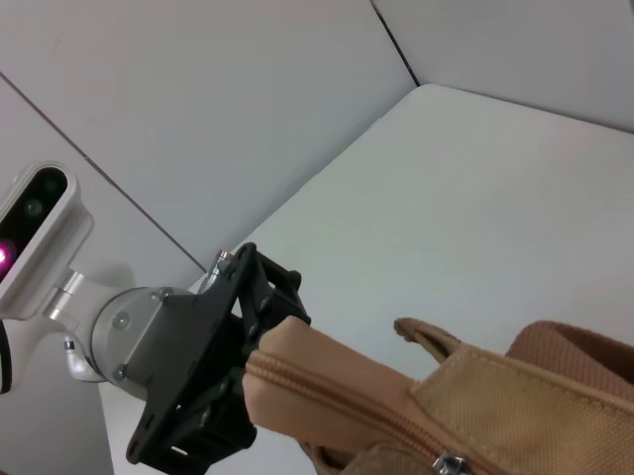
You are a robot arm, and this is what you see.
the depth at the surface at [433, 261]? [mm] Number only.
577
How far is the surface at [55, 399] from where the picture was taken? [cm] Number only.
81.9
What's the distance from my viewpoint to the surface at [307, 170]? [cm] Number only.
84.7
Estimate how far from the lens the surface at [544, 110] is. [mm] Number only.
648
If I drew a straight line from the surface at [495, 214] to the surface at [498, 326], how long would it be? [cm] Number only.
13.2
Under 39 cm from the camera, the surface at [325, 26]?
No.
